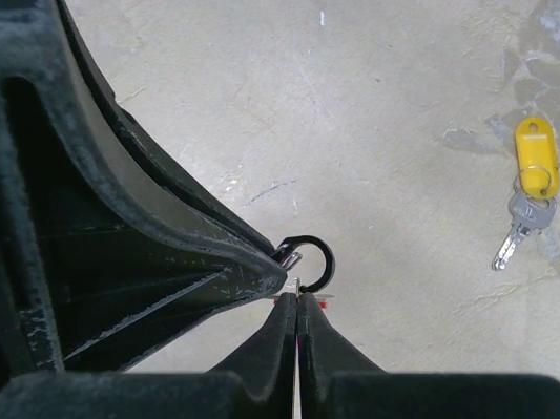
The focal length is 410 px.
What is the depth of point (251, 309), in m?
0.249
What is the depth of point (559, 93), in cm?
24.2
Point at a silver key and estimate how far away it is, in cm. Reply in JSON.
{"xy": [532, 214], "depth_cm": 23.9}
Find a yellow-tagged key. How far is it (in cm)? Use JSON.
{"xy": [535, 135], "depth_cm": 23.8}
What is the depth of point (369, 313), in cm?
24.4
